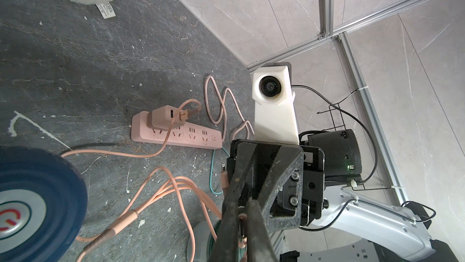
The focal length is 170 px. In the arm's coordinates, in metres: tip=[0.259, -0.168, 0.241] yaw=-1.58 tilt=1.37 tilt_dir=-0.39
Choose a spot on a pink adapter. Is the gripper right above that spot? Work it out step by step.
Pink adapter: at (165, 119)
Where the gripper would land: (57, 237)
Offset right in the image: about 0.029 m
Offset up in the image: about 0.138 m
Image right, in the arm's axes = (cos(yaw), sin(yaw)) = (cos(-1.58), sin(-1.58)) = (-0.009, -1.000)
Image up, in the arm's axes = (-sin(yaw), cos(yaw)) = (1.000, -0.009)
Move = offset right * image right + offset up * image up = 0.029 * (-0.009, -1.000) + 0.138 * (1.000, -0.009) = (0.138, -0.030) m
Target = tip + move = (0.259, -0.168) + (0.138, -0.030) = (0.397, -0.198) m
Length of the move = sqrt(0.138^2 + (-0.030)^2) = 0.141 m
Lined up (within 0.02 m)? 0.141 >= 0.02, so no
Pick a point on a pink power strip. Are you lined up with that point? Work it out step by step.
Pink power strip: at (179, 133)
Where the gripper would land: (57, 237)
Offset right in the image: about 0.091 m
Offset up in the image: about 0.163 m
Image right, in the arm's axes = (cos(yaw), sin(yaw)) = (cos(-1.58), sin(-1.58)) = (-0.009, -1.000)
Image up, in the arm's axes = (-sin(yaw), cos(yaw)) = (1.000, -0.009)
Move = offset right * image right + offset up * image up = 0.091 * (-0.009, -1.000) + 0.163 * (1.000, -0.009) = (0.162, -0.092) m
Target = tip + move = (0.259, -0.168) + (0.162, -0.092) = (0.421, -0.260) m
Length of the move = sqrt(0.162^2 + (-0.092)^2) = 0.186 m
Lined up (within 0.02 m)? 0.186 >= 0.02, so no
